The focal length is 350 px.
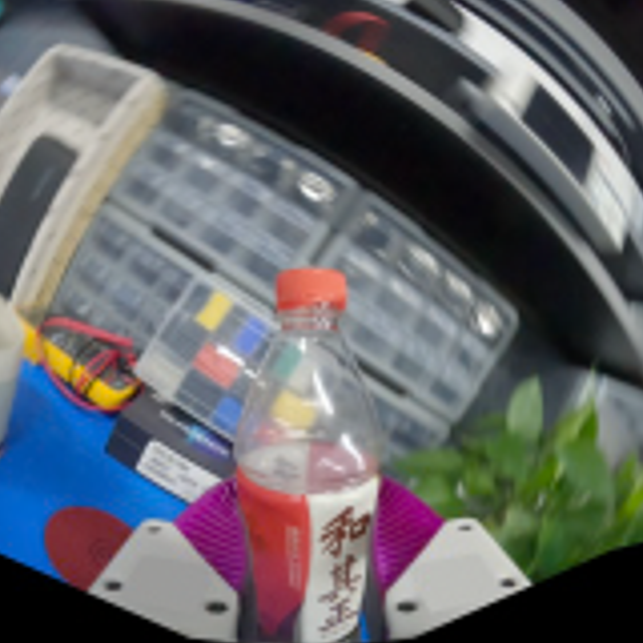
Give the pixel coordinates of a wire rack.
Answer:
[275, 227]

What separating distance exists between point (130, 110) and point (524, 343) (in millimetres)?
768

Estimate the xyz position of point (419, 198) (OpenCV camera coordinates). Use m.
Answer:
(0.154, -0.190, 0.507)

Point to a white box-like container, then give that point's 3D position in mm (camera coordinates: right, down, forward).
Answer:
[74,134], at (-344, -271, 347)

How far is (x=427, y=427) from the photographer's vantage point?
45.5 centimetres

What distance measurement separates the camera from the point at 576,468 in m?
0.228

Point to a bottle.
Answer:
[303, 468]

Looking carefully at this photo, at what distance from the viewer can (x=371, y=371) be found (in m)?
0.441

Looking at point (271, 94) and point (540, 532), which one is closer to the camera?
point (540, 532)

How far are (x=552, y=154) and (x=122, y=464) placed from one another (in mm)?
504

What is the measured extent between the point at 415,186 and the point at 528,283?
0.771 ft

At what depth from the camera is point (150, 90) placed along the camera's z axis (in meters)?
0.299

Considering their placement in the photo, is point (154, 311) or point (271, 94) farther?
point (271, 94)

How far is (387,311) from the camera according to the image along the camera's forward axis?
1.421ft

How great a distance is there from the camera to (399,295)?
1.419 feet

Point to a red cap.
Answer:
(311,295)

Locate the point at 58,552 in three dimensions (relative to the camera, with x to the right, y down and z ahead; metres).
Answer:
(-0.165, 0.147, 0.133)

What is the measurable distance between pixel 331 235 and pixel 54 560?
1.387 ft

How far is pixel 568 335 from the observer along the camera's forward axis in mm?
541

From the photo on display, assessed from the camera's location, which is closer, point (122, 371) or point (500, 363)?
point (122, 371)

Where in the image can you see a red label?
[275, 540]

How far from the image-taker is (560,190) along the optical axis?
11.03 inches
